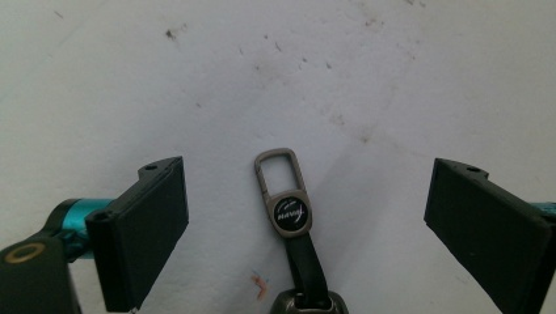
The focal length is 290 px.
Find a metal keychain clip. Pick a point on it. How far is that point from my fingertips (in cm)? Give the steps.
Where the fingertips would meet: pixel (302, 175), depth: about 11.4 cm
Metal keychain clip: pixel (289, 204), depth: about 13.3 cm
Ahead = object depth - fingertip depth = 13.3 - 11.4 = 1.9 cm
Right of the fingertips: about -0.4 cm
Down from the fingertips: about 1.5 cm
Distance = sqrt(ahead^2 + right^2 + down^2) = sqrt(1.9^2 + (-0.4)^2 + 1.5^2) = 2.5 cm
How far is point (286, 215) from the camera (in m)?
0.132
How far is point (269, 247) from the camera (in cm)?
13.6
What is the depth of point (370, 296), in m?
0.137
